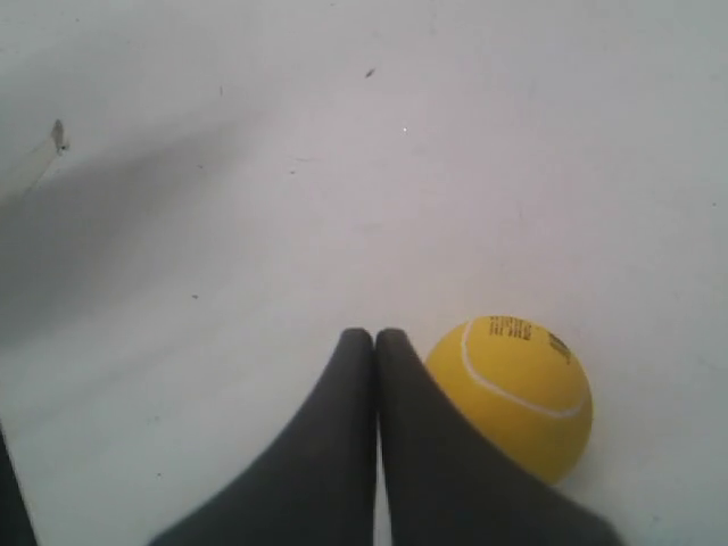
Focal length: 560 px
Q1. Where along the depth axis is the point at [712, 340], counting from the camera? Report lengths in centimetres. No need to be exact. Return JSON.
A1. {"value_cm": 24}

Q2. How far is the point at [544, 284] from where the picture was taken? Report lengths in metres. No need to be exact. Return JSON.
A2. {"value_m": 0.25}

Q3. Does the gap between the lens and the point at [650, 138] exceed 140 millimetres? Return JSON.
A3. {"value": true}

